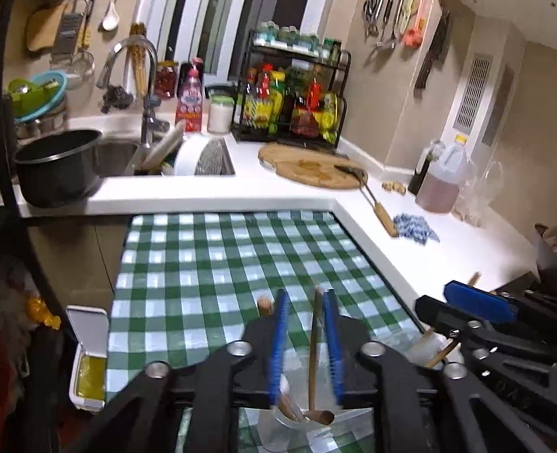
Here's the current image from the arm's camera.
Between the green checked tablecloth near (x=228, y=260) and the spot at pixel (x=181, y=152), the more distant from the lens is the spot at pixel (x=181, y=152).
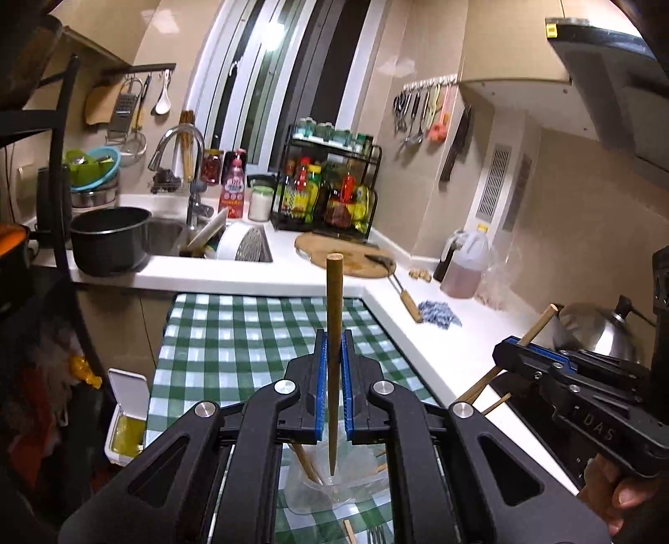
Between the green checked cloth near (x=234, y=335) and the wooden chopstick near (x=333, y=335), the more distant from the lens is the green checked cloth.
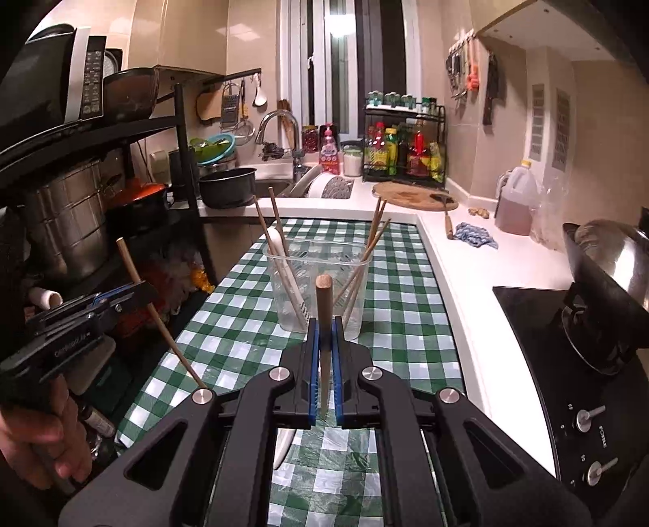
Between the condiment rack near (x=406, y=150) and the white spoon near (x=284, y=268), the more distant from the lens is the condiment rack.
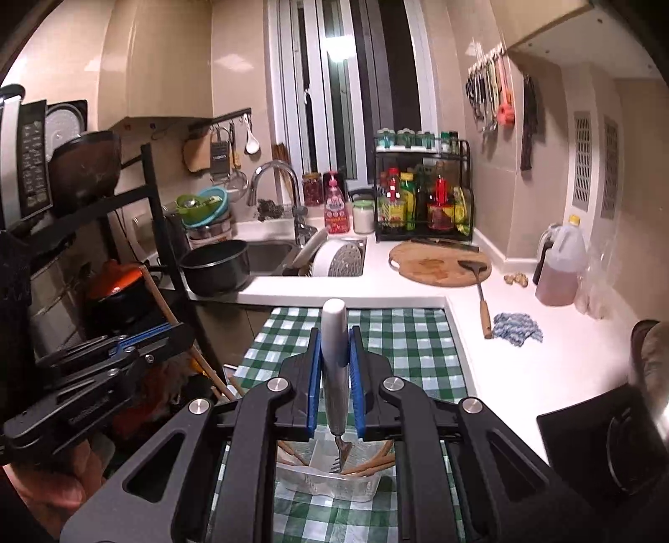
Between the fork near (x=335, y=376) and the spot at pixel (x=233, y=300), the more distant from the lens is the spot at pixel (x=233, y=300).
